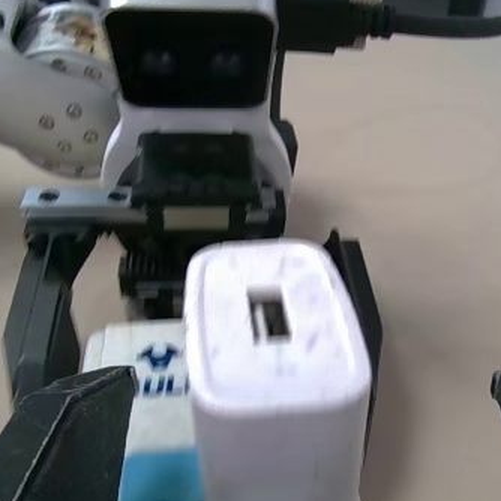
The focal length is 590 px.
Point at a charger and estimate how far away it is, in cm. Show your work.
Position in the image: (276, 420)
Endpoints: (196, 433), (366, 417)
Span in pixels = √((366 − 196)² + (433 − 417)²) = 171 px
Physical span ≈ 2.4 cm
Distance = focal length × physical span ÷ span in pixels = 590 × 2.4 ÷ 171 = 8.3 cm
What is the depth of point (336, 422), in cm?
8.2
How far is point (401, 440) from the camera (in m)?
0.161
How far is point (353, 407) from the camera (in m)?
0.081
